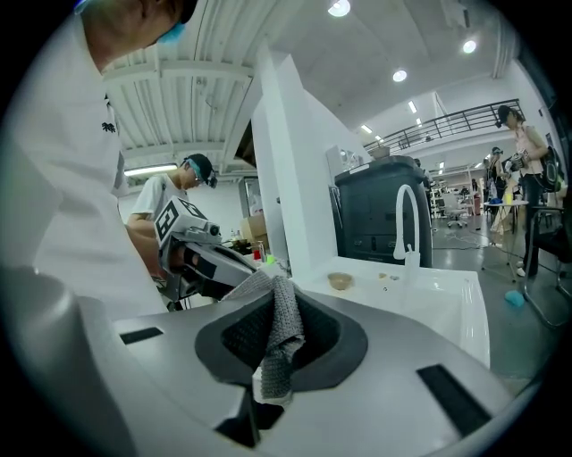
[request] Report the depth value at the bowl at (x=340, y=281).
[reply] About 0.569 metres.
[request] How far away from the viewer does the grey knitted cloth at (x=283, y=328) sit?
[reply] Somewhere near 0.076 metres.
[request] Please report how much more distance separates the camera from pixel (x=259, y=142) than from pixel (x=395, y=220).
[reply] Roughly 0.966 metres.
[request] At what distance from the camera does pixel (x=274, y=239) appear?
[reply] Maybe 1.645 metres.
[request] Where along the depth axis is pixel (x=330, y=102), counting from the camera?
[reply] I'd say 2.714 metres.
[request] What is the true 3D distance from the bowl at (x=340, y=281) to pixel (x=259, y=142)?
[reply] Around 1.779 metres.
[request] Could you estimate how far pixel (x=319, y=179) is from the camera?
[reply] Pixel (x=319, y=179) sits about 0.758 metres away.
